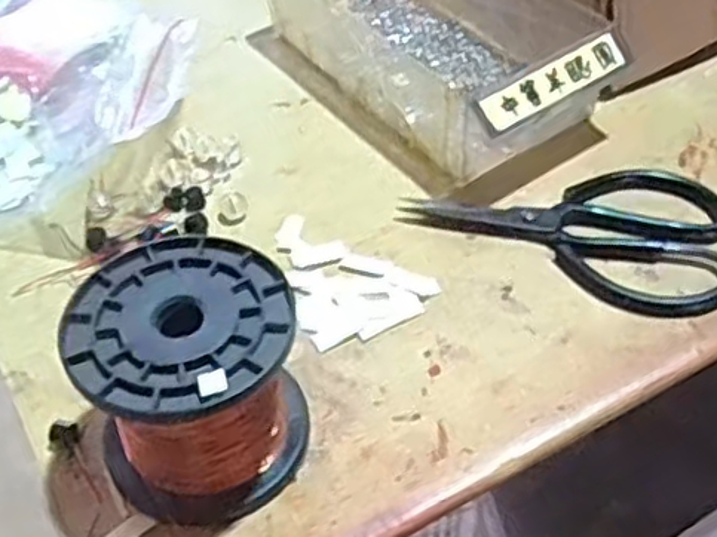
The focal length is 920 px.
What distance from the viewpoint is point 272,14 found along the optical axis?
67.3cm

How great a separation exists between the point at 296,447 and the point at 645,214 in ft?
0.840

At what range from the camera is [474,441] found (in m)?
0.440

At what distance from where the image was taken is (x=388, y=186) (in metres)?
0.569

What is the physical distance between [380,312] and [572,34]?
0.234m

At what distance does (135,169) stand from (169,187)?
1.17 inches

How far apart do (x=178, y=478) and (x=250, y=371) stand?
0.069 m

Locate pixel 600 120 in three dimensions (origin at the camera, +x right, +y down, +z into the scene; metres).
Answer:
(0.160, -0.098, 0.606)

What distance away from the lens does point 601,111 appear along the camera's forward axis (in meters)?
0.610

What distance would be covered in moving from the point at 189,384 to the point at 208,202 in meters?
0.211

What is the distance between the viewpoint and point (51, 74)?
0.615m

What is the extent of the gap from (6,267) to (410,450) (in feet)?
0.848

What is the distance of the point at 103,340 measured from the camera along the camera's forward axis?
14.96 inches

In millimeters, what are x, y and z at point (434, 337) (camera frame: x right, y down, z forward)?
(40, 37, 487)

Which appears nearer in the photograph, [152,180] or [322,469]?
[322,469]

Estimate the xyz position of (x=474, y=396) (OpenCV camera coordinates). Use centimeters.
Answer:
(5.8, 6.4, 45.9)

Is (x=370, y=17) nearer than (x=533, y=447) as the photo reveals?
No

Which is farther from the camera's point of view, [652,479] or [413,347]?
[652,479]

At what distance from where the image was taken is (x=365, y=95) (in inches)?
23.94

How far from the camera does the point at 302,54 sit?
0.660 m

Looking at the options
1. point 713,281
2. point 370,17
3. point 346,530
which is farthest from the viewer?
point 370,17

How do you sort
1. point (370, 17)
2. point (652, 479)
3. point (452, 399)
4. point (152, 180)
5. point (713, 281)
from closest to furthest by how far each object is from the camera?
point (452, 399), point (713, 281), point (152, 180), point (370, 17), point (652, 479)

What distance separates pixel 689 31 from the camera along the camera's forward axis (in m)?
0.618
